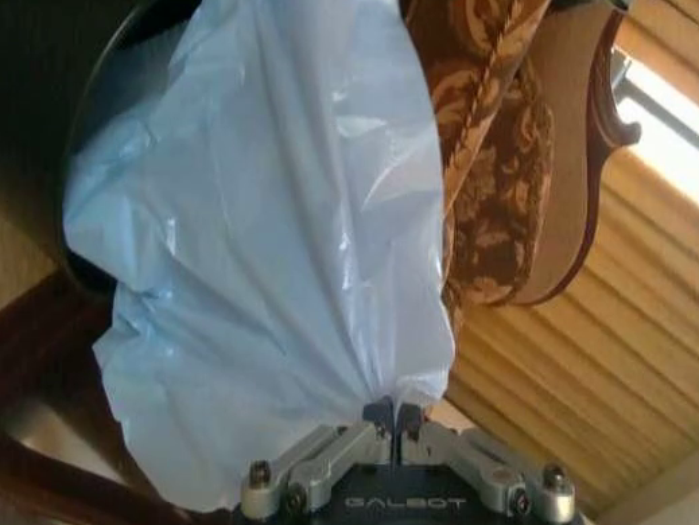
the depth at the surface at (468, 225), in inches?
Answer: about 64.8 in
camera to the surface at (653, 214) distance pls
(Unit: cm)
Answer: about 217.4 cm
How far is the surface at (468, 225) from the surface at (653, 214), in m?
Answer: about 1.241 m
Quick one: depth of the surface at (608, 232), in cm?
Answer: about 232.3 cm
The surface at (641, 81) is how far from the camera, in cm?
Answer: about 197.6 cm
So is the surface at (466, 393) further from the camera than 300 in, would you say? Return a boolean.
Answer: false
